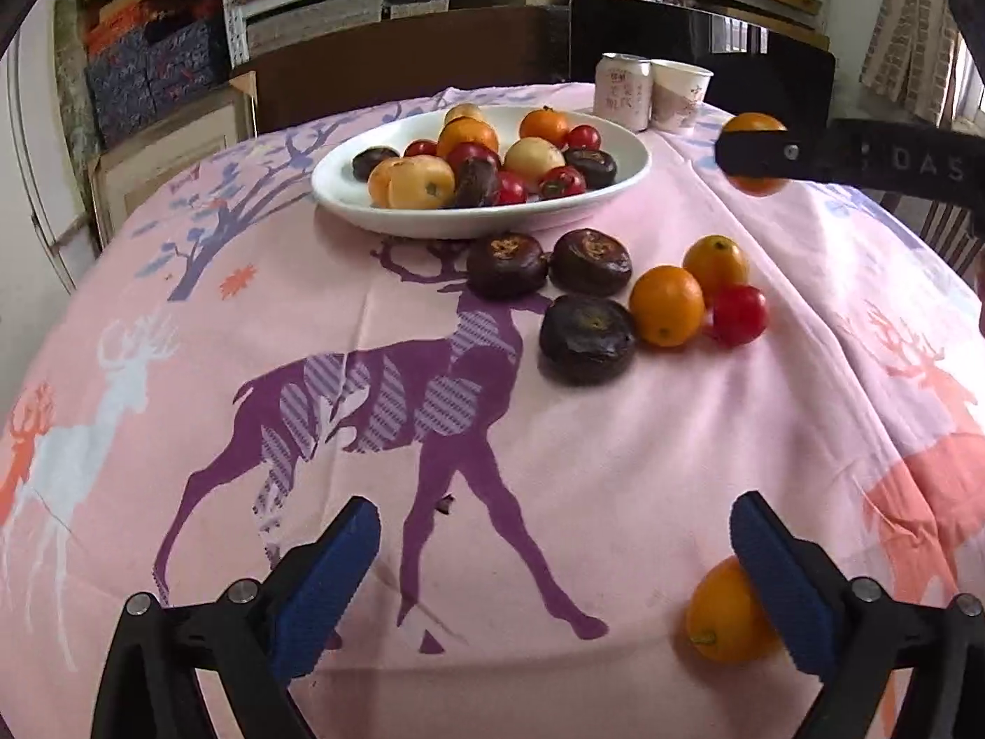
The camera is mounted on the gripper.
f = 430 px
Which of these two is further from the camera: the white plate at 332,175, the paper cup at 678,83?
paper cup

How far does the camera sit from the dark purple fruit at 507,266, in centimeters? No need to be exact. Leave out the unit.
20

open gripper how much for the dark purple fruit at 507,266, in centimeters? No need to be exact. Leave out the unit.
4

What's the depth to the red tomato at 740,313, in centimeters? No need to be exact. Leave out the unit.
19

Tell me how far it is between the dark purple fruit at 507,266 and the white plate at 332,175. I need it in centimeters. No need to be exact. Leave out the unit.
19

